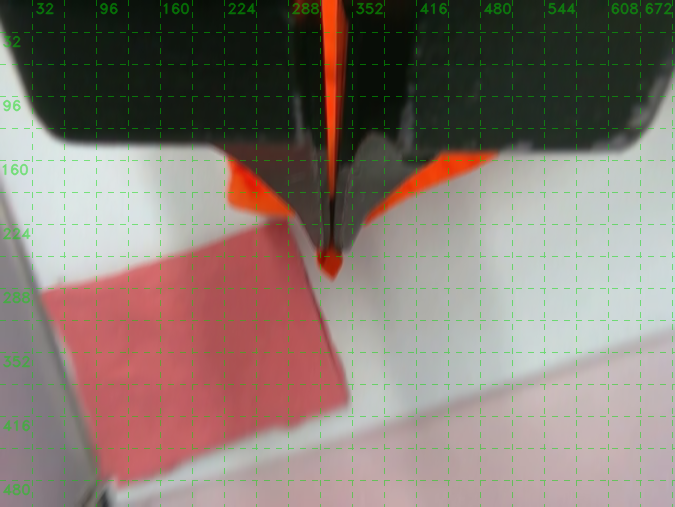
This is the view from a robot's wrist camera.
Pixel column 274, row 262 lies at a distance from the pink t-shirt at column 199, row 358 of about 137 millimetres.
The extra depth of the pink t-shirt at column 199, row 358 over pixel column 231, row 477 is 90 millimetres.
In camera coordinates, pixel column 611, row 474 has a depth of 277 millimetres.
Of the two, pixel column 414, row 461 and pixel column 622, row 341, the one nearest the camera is pixel column 414, row 461.
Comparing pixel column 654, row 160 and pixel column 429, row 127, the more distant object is pixel column 654, row 160.
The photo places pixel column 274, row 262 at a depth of 474 millimetres.
